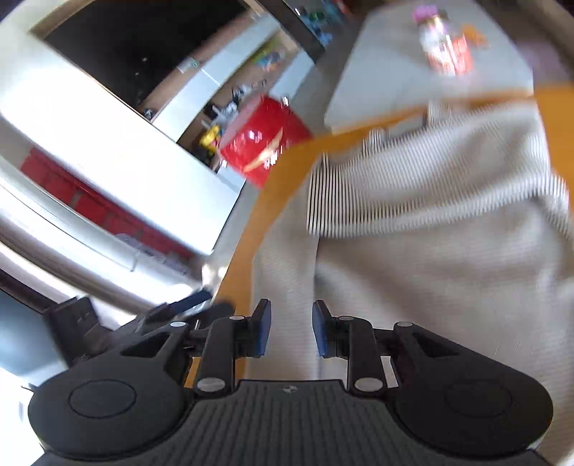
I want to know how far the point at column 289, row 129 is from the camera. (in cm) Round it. ~68 centimetres.
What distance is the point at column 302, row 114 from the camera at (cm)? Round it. ~179 centimetres.
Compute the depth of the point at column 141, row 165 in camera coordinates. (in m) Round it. ~1.31 metres.
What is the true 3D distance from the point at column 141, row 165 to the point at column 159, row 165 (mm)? ~109 millimetres.
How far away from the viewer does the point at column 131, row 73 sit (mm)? ~1224 millimetres.
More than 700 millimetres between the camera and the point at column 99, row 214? Yep.
